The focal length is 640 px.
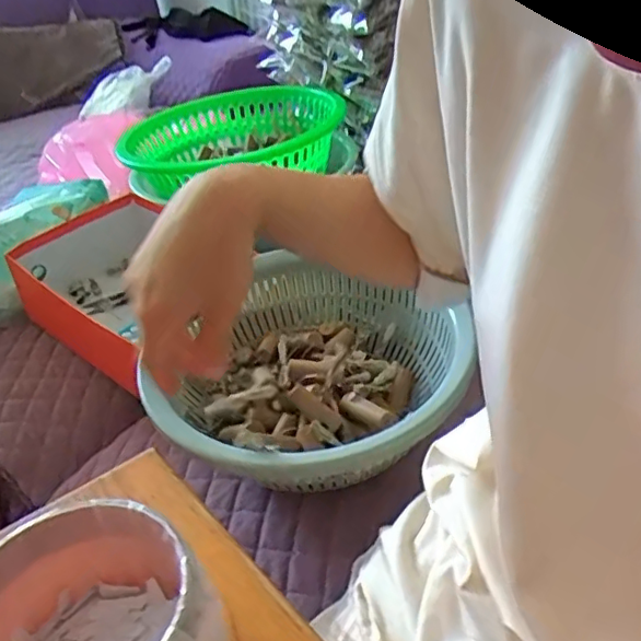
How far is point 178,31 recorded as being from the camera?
170.6 cm

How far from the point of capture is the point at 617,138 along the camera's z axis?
0.726 ft

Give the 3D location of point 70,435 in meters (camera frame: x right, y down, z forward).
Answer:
(-0.271, 0.125, 0.699)

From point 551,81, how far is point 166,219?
0.661 ft

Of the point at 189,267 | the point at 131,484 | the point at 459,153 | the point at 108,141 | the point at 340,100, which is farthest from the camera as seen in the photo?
the point at 108,141

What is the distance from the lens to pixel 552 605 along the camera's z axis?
27.3cm

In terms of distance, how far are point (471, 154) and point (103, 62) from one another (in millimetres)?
1596

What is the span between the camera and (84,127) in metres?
1.08

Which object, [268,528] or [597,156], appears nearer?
[597,156]

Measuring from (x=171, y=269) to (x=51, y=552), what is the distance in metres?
0.17

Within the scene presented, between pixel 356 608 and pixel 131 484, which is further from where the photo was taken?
pixel 131 484

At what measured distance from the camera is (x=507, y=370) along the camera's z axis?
0.27 m

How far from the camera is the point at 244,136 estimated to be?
1038mm

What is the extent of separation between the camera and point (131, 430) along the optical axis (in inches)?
26.99

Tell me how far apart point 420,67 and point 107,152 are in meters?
0.86

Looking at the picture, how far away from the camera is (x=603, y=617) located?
0.874 feet

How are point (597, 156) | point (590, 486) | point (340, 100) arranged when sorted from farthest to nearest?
point (340, 100)
point (590, 486)
point (597, 156)

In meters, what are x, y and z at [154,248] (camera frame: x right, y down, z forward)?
(-0.089, -0.038, 0.345)

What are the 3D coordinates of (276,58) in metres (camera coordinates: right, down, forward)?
(-0.067, -0.399, 0.982)

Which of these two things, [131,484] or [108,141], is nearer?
[131,484]

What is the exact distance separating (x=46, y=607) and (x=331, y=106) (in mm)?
716

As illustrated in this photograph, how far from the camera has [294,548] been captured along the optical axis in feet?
1.73
